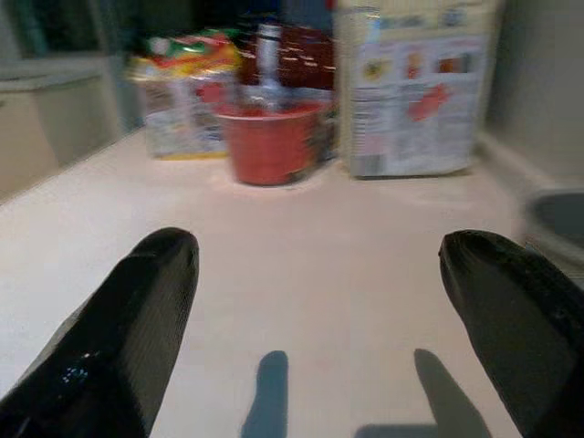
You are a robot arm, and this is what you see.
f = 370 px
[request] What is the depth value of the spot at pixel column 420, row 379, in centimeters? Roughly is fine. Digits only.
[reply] 18
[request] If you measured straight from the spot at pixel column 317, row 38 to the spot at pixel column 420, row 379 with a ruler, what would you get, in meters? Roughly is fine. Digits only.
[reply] 0.40
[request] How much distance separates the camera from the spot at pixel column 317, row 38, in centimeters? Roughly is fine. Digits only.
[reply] 45
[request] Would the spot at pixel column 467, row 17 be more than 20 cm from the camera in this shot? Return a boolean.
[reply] true
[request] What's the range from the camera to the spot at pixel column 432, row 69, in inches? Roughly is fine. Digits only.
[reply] 14
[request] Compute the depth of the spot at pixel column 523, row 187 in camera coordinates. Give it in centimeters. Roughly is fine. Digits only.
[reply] 34
